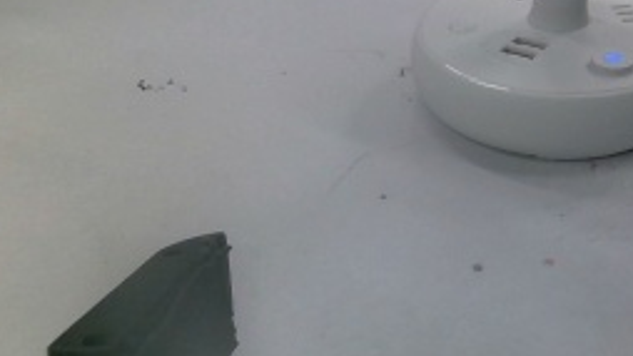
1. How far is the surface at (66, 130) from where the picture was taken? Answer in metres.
~0.268 m.
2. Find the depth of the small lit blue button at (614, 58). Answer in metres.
~0.177 m.
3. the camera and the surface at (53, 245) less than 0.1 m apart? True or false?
False.
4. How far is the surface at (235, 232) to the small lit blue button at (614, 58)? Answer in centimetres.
~14.4 cm.
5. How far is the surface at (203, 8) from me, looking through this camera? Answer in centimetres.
~35.6 cm.
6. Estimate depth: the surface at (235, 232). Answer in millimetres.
~193 mm.
